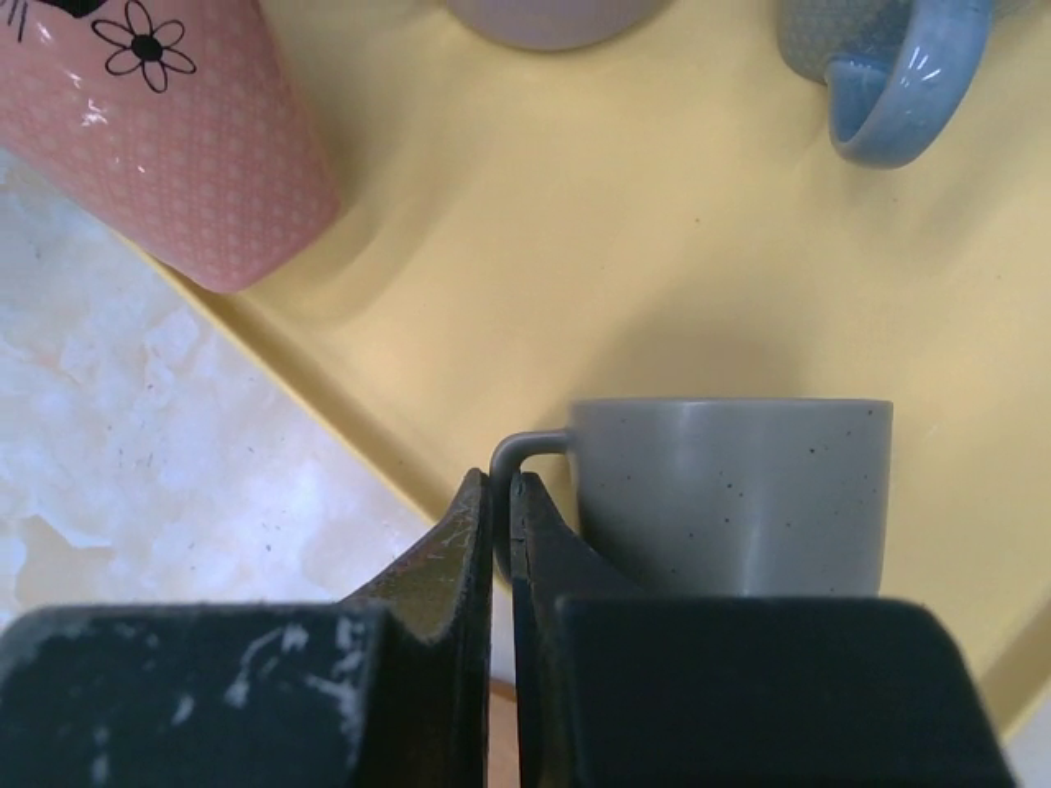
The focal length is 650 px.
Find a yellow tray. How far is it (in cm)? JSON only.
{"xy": [629, 214], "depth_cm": 18.0}
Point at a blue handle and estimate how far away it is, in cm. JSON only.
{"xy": [889, 105], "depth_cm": 11.4}
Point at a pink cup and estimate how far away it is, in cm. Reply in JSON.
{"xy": [155, 107], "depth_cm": 12.2}
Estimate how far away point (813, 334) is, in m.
0.173
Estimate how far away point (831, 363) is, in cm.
17.2
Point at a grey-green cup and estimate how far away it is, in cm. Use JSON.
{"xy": [710, 496], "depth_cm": 11.0}
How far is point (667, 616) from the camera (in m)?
0.034
